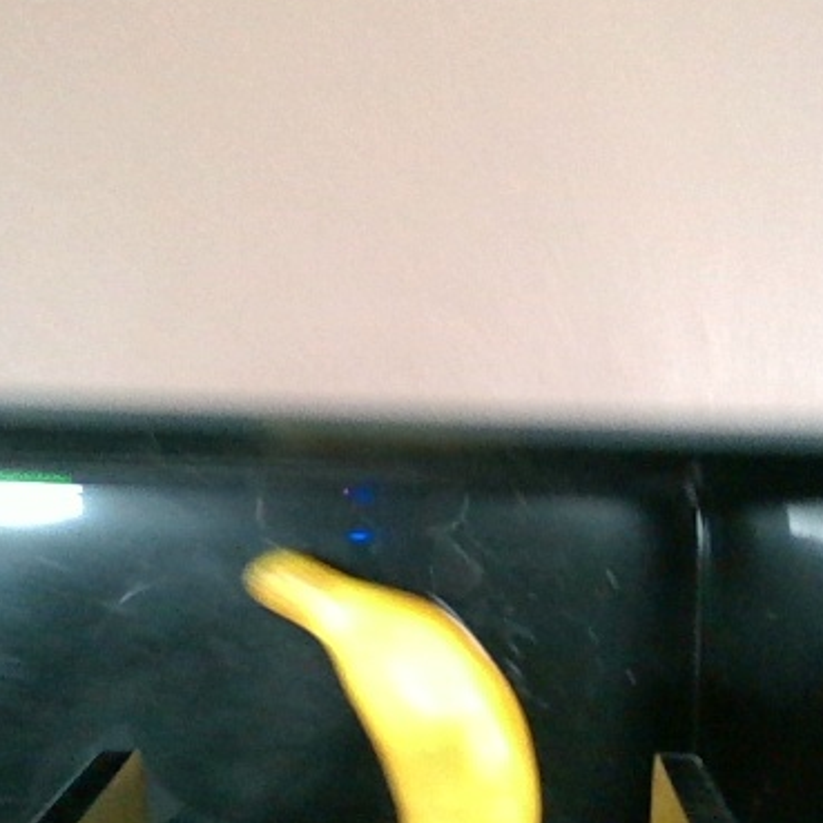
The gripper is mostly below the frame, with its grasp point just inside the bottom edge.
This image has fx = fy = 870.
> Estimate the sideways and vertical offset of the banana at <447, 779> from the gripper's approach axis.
right: 0.9 centimetres, down: 2.0 centimetres
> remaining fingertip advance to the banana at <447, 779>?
5.4 centimetres
